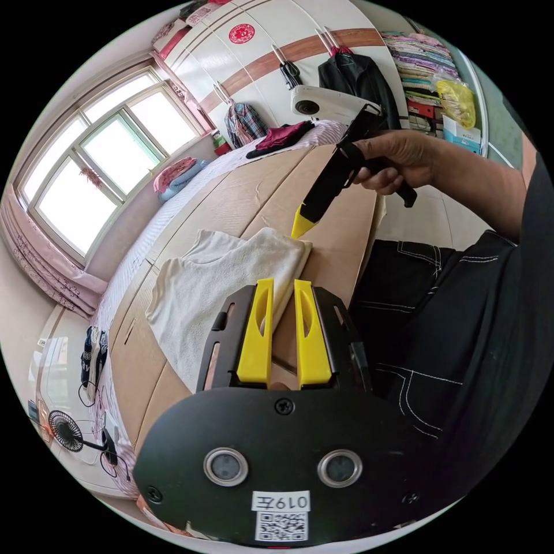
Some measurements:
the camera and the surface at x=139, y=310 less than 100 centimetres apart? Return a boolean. true
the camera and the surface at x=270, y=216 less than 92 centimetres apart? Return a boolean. true
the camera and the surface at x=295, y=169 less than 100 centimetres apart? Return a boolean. true
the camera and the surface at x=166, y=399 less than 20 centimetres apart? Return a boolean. false
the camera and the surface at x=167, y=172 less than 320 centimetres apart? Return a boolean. true
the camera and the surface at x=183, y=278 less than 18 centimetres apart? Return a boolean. false
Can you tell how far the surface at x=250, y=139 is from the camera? 197.9 centimetres
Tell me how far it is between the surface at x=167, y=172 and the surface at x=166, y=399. 276.6 centimetres
